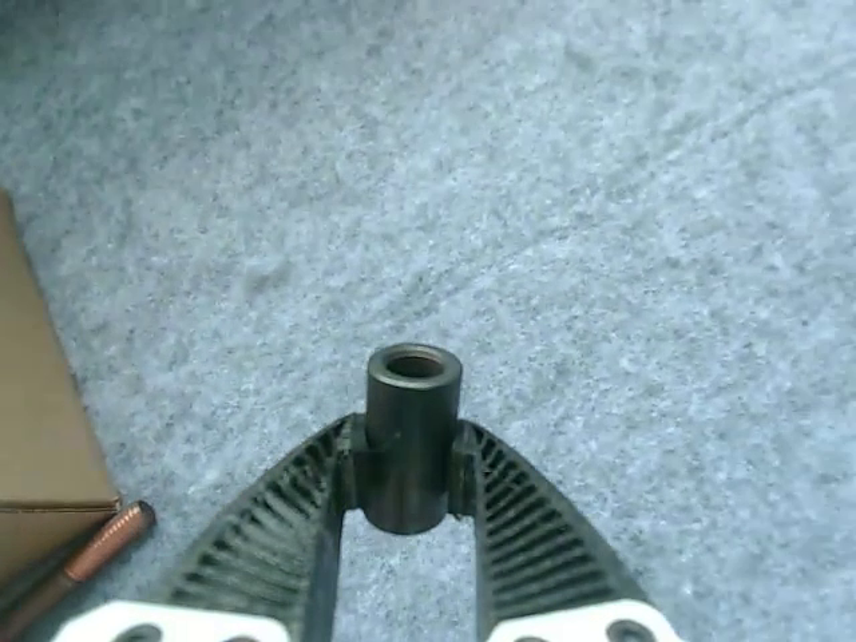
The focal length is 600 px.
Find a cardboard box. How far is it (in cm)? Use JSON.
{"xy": [58, 491], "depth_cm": 17.4}
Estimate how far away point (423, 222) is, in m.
0.197
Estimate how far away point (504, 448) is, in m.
0.115
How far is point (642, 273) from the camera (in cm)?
17.7
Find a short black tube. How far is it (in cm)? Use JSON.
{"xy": [399, 408], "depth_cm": 11.1}
